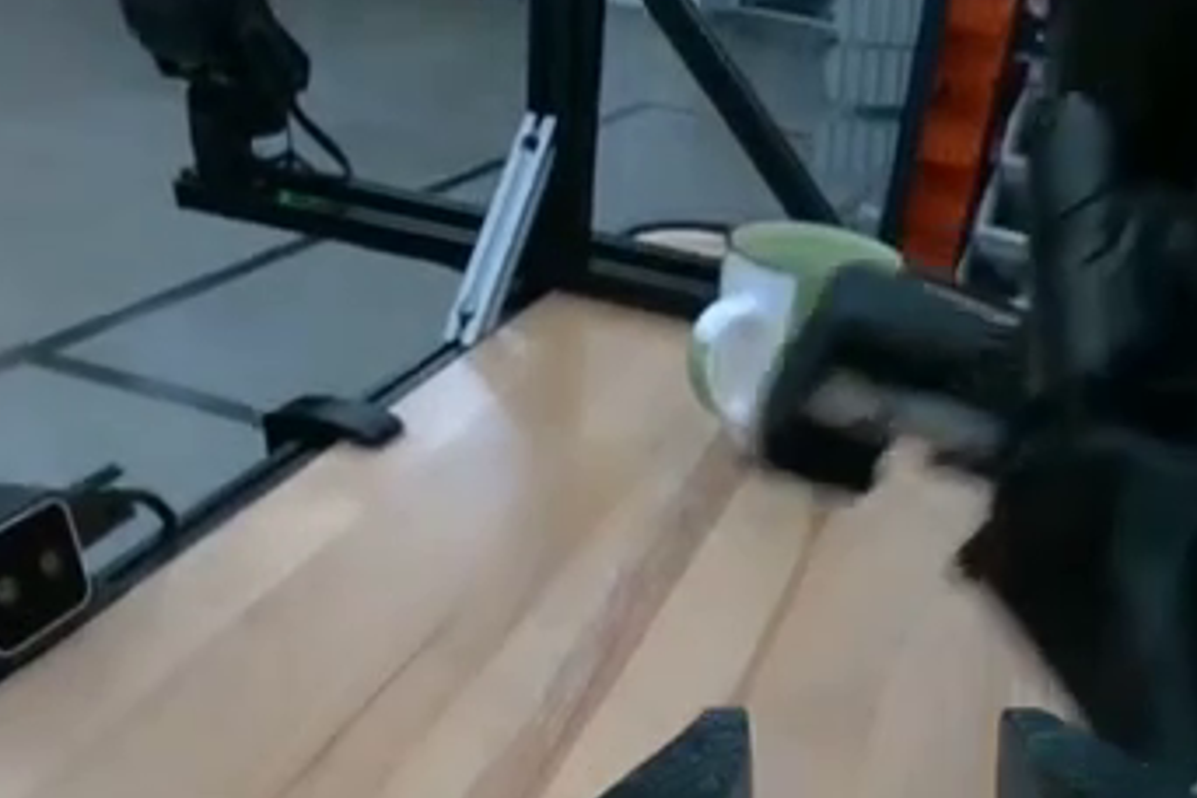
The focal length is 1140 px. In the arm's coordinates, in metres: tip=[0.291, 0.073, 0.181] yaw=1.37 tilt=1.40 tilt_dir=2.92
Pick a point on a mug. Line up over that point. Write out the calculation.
Mug: pixel (782, 253)
Spot straight below the gripper: below the picture
Gap right in the picture ~ 0.007 m
Gap up in the picture ~ 0.441 m
Picture right, in the arm's axes = (cos(yaw), sin(yaw)) = (cos(1.37), sin(1.37)) = (0.199, 0.980)
Picture up, in the arm's axes = (-sin(yaw), cos(yaw)) = (-0.980, 0.199)
Move = gap right * picture right + gap up * picture up = 0.007 * (0.199, 0.980) + 0.441 * (-0.980, 0.199) = (-0.431, 0.095) m
Target = tip + move = (0.291, 0.073) + (-0.431, 0.095) = (-0.140, 0.168) m
Length of the move = sqrt((-0.431)**2 + 0.095**2) = 0.441 m
Lined up to begin with (within 0.02 m)? 0.441 >= 0.02, so no
